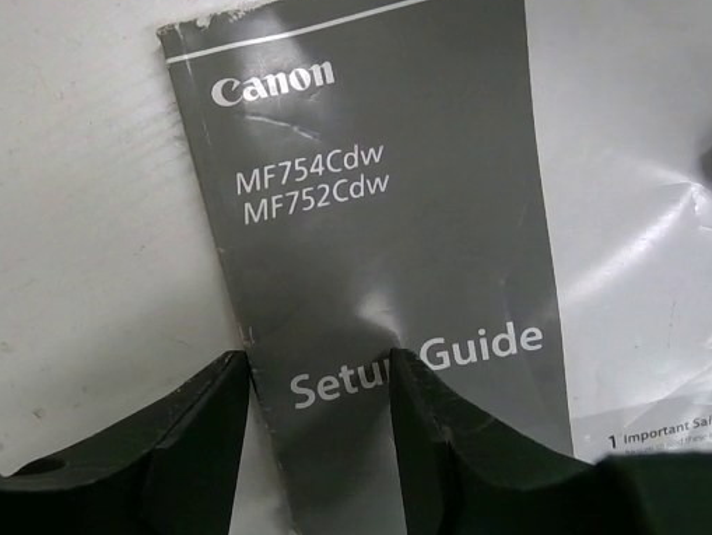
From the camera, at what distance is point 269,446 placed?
148 millimetres

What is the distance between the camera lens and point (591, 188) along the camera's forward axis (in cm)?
15.1

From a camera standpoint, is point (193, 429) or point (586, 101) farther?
point (586, 101)

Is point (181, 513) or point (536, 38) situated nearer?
point (181, 513)

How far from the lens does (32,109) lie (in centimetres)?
13.2

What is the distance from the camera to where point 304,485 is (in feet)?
0.49

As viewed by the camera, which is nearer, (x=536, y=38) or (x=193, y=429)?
(x=193, y=429)

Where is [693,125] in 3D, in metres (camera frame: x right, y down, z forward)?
(0.091, -0.038, 0.152)

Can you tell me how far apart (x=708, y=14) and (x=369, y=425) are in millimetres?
143

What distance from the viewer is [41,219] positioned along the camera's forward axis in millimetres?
134

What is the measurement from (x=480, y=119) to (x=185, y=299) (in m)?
0.09

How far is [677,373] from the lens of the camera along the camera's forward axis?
0.16m

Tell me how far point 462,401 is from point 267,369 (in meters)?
0.06

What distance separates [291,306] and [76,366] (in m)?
0.06

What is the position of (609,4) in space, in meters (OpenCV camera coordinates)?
(0.067, -0.070, 0.151)

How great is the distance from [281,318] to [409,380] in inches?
1.73

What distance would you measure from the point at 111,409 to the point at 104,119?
2.93 inches

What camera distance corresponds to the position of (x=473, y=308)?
148 mm

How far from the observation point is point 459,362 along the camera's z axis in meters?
0.15

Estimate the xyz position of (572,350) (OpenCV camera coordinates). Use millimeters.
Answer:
(61, 23, 153)

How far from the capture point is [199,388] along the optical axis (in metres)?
0.11
